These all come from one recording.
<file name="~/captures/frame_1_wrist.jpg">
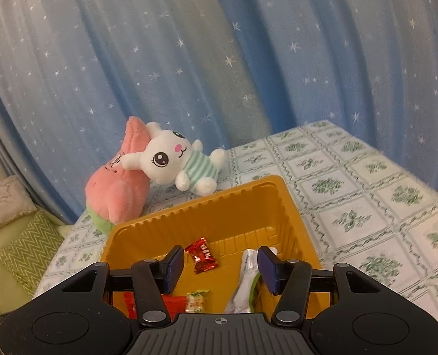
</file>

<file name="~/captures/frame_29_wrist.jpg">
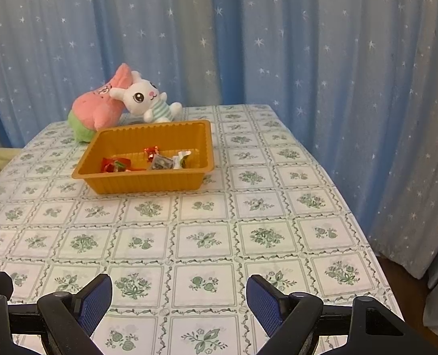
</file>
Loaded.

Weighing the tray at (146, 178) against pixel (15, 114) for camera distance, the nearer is the tray at (146, 178).
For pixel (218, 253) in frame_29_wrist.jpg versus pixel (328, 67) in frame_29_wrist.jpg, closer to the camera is pixel (218, 253) in frame_29_wrist.jpg.
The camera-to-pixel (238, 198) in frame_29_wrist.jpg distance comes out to 56 cm.
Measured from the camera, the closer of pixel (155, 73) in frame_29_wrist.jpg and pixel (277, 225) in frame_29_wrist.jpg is pixel (277, 225) in frame_29_wrist.jpg.
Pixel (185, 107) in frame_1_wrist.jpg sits 69 cm from the camera.
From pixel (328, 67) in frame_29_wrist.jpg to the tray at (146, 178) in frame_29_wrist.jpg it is 76 cm.
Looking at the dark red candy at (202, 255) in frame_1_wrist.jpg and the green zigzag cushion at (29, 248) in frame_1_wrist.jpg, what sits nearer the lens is the dark red candy.
